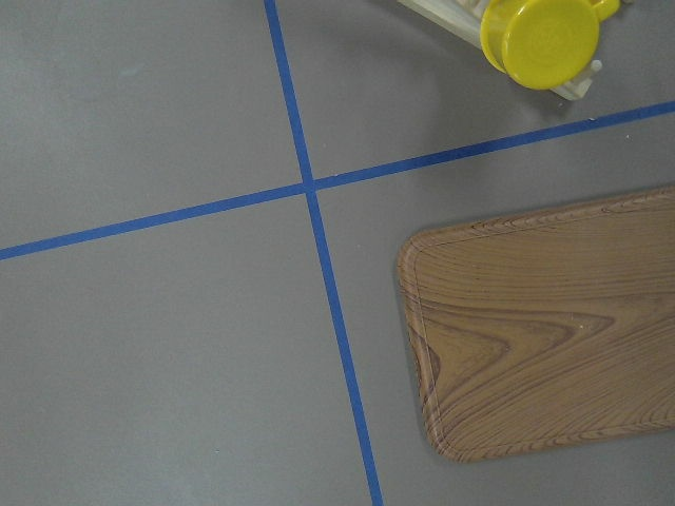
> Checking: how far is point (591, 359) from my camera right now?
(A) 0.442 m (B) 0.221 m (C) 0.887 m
(A)
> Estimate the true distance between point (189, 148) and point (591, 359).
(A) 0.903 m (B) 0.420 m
(B)
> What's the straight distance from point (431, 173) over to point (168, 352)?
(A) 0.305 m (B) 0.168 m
(A)
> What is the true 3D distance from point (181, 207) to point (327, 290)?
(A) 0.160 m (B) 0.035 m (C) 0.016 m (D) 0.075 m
(A)
